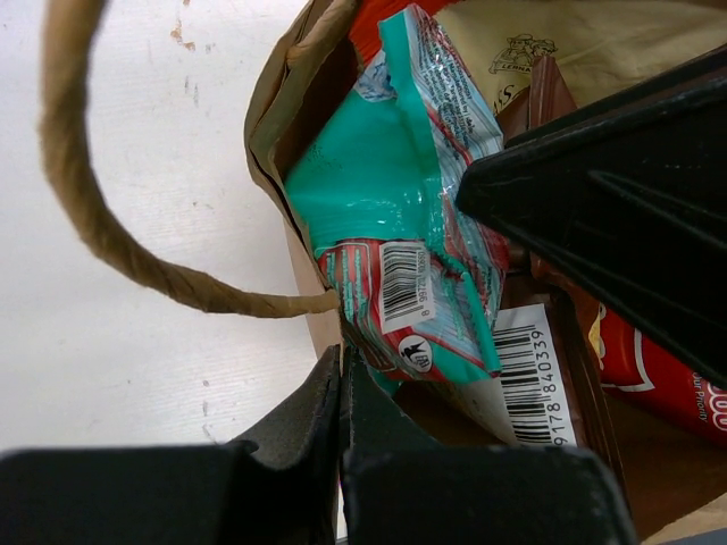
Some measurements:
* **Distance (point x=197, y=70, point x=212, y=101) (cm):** 2.8
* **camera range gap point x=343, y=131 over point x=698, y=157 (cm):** 7.3
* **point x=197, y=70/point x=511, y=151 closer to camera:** point x=511, y=151
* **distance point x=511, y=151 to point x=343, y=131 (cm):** 6.9
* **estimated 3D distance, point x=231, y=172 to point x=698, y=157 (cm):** 35.3
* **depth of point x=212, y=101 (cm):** 37.3
